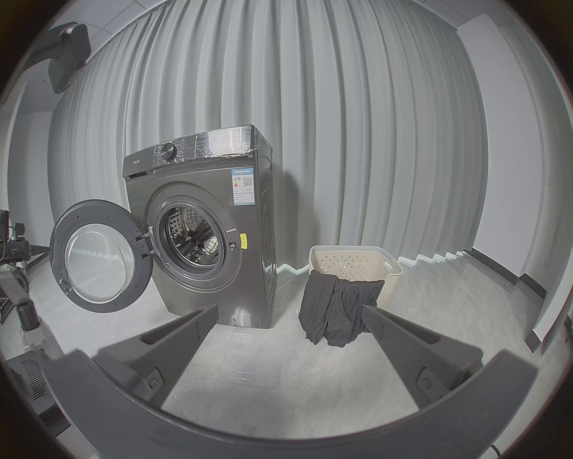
the spot at x=188, y=126 z-depth (inches): 32.9
the spot at x=411, y=185 z-depth (inches): 36.2
the spot at x=273, y=281 z-depth (inches): 32.2
